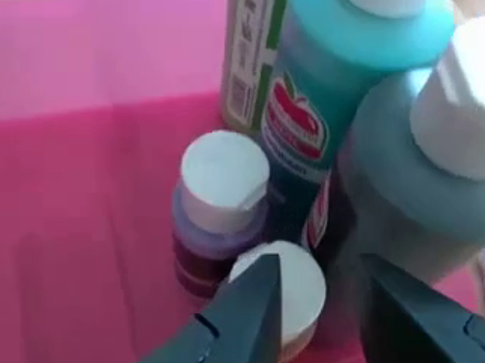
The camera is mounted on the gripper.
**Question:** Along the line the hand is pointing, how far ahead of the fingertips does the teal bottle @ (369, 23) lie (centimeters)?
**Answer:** Around 4.1 cm to go.

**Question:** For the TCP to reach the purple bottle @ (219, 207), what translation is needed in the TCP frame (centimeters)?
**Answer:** The fingertips need to go 2.9 cm to the left, 0.2 cm up and 3.7 cm forward.

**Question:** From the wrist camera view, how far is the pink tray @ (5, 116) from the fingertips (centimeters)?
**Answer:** My estimate: 22.2 cm.

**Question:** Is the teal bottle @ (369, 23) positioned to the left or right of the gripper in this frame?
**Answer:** Easy: right.

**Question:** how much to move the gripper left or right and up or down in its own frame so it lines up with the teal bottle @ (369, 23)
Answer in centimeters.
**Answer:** To line the gripper up with the teal bottle @ (369, 23) in its own frame, it should move 1.2 cm to the right and 5.3 cm up.

